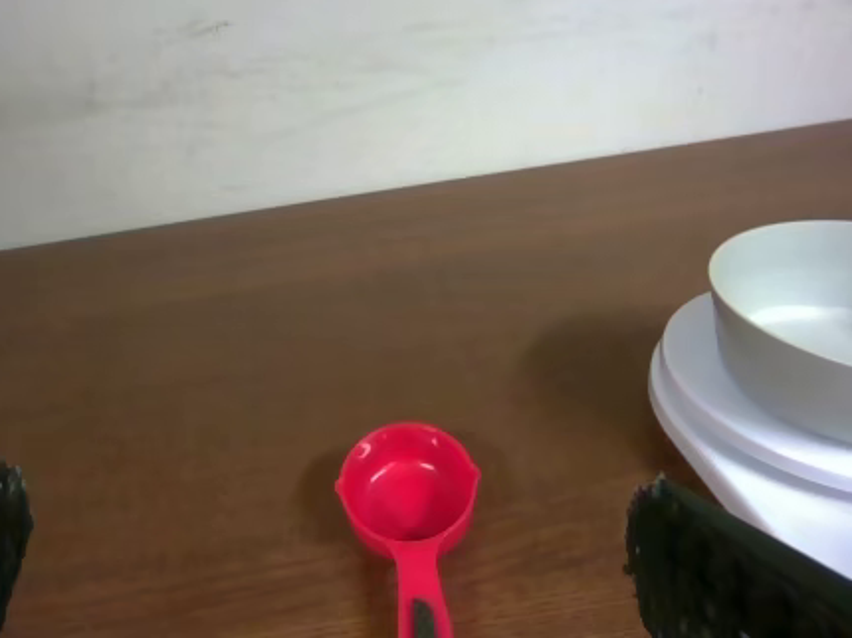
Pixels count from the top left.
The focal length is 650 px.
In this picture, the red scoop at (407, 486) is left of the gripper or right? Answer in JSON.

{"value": "right"}

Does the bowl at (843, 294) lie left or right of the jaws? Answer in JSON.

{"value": "right"}

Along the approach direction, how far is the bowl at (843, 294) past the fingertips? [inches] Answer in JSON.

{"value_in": 8.2}

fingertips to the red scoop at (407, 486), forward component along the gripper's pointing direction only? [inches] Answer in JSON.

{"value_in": 6.3}

